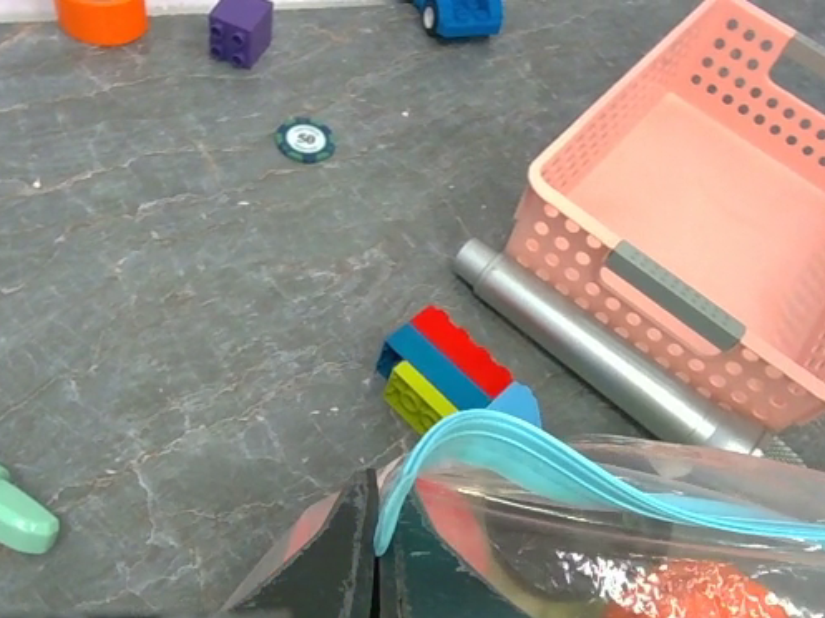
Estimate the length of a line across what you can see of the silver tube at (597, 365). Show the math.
True size: about 3.1 cm
Endpoints: (586, 384), (616, 338)
Size in pixels = sqrt((616 - 586)^2 + (384 - 338)^2) = 55 px
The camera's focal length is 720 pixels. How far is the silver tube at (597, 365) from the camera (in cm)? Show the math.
Distance = focal length * true size / size in pixels = 720 * 3.1 / 55 = 40.6 cm
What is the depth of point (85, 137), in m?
0.45
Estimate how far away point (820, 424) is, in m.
0.46
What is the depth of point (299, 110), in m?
0.50
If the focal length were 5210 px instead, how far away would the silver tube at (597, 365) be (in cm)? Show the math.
Distance = focal length * true size / size in pixels = 5210 * 3.1 / 55 = 293.7 cm
